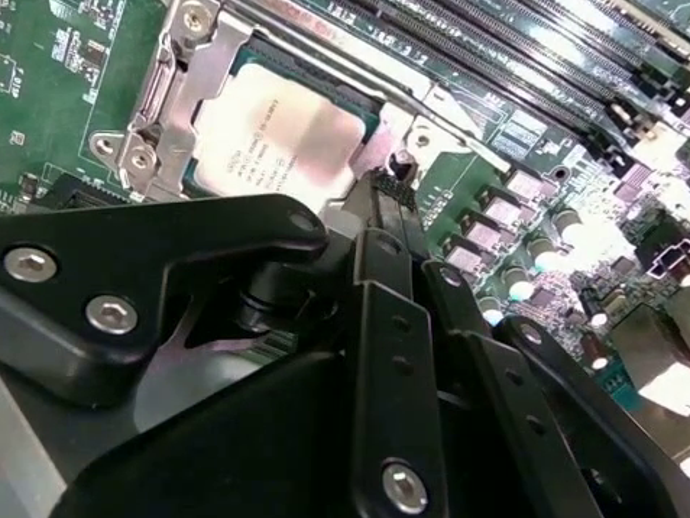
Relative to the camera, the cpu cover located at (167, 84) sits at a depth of 15.4 cm.
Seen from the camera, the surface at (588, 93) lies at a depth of 15.5 cm.
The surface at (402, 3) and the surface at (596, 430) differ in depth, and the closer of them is the surface at (596, 430).
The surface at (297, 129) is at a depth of 15.8 cm.
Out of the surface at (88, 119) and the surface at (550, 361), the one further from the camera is the surface at (88, 119).
